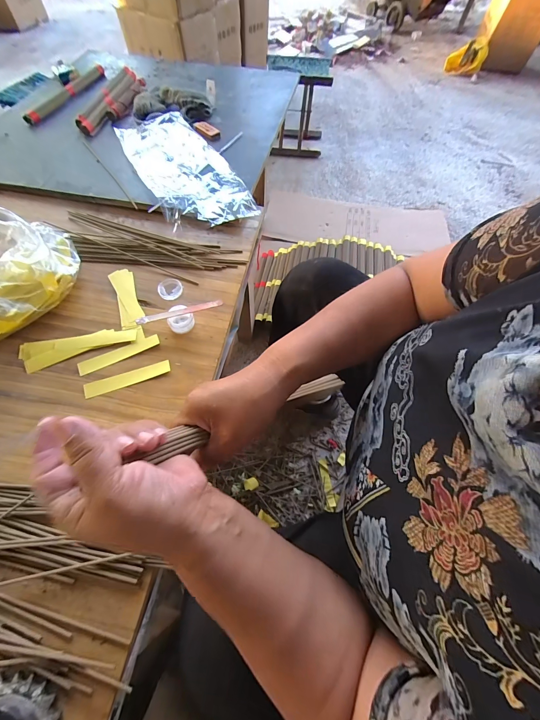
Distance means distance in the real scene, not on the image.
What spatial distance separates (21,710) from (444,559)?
0.34m

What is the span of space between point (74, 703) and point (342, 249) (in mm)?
983

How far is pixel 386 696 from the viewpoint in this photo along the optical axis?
0.602ft

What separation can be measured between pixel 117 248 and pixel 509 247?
1.722 feet

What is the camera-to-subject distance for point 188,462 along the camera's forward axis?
21.3cm

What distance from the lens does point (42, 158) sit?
57.9cm

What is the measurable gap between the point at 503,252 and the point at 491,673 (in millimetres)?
217

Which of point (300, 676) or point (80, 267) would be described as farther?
point (80, 267)

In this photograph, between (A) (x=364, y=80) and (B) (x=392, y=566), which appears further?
(A) (x=364, y=80)

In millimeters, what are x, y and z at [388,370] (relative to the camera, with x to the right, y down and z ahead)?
(101, 8, 251)

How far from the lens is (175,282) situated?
44.7 centimetres

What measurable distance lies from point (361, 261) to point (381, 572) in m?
0.85

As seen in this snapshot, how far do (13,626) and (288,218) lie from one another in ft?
3.94

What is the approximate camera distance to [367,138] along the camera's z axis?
141.2 centimetres

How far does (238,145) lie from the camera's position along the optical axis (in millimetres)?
610

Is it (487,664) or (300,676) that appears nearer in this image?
(487,664)

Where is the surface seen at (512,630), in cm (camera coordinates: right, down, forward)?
(9.6, 10.6, 12.3)

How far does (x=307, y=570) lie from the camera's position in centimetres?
23.7

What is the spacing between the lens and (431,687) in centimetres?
17.5

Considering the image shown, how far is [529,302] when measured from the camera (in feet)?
0.52

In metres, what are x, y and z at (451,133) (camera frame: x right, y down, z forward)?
(0.924, -1.169, 1.429)

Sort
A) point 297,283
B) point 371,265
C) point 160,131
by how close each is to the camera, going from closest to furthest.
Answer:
1. point 297,283
2. point 160,131
3. point 371,265

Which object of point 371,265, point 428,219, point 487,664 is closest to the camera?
point 487,664
